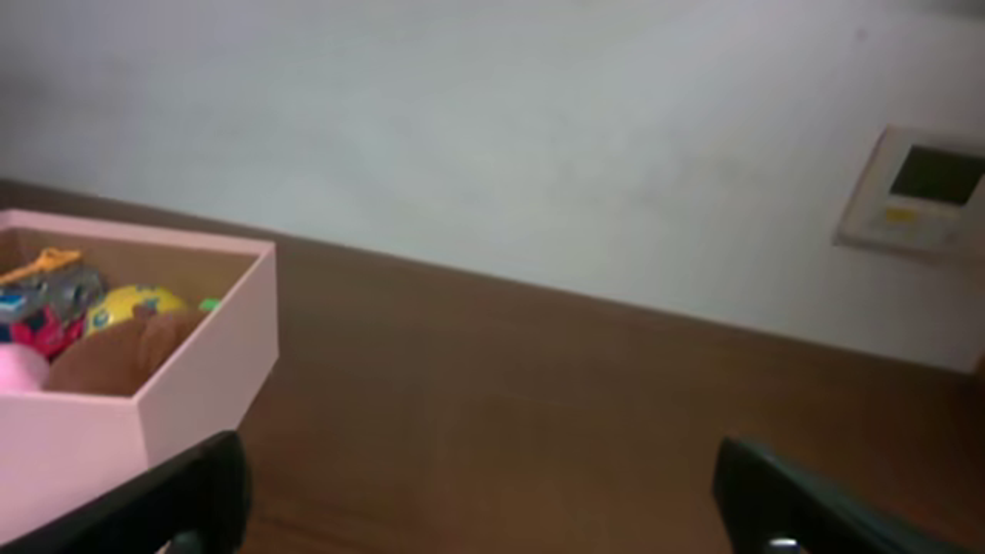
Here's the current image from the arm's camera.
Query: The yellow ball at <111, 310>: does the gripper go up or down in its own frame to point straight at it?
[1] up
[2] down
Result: 2
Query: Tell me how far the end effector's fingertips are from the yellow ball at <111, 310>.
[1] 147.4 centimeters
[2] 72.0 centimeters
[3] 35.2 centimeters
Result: 3
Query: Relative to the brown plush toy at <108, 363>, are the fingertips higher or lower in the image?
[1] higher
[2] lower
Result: 2
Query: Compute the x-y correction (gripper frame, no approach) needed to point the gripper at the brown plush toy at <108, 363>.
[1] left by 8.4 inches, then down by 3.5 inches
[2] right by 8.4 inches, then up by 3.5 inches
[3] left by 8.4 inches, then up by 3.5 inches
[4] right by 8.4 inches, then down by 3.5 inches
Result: 1
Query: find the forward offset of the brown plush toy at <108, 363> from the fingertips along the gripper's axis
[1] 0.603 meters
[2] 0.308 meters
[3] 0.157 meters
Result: 3
